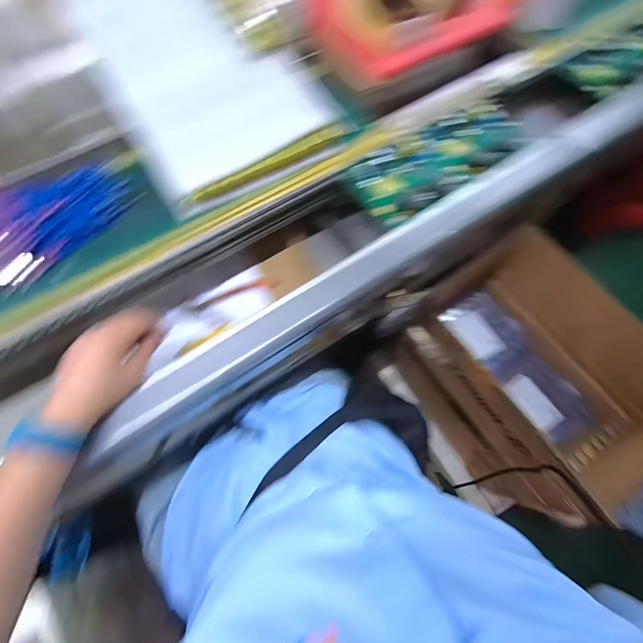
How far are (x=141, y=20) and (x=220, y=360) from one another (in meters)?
0.477

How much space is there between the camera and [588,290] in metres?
0.559

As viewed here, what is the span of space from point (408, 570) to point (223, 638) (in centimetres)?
10.8

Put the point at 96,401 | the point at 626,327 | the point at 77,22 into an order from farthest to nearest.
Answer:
the point at 626,327
the point at 77,22
the point at 96,401

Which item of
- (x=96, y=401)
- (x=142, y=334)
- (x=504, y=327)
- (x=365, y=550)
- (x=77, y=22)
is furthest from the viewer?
(x=504, y=327)

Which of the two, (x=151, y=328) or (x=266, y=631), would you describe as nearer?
(x=266, y=631)

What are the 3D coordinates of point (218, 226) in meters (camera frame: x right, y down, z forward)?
(-0.139, -0.128, 0.427)

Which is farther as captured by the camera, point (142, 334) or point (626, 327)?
point (626, 327)

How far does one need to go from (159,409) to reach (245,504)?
0.139 m

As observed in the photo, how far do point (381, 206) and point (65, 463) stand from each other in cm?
43.5

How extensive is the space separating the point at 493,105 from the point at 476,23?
10.26 inches

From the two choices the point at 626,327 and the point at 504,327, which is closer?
the point at 626,327

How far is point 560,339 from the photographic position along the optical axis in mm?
649

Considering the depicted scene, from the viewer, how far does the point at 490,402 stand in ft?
1.632

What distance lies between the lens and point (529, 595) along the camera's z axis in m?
0.181

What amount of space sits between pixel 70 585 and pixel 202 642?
50.1 cm

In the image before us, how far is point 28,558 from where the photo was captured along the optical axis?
0.843ft

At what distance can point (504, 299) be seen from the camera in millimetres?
714

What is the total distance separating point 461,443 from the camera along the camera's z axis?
2.257 feet

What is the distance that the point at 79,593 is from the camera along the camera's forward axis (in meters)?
0.497

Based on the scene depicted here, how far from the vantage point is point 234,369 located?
1.166ft

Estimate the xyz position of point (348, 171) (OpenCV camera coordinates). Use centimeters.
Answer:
(3.8, -21.2, 44.5)

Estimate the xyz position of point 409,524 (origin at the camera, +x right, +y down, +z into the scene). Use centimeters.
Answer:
(6.0, 13.8, 21.5)
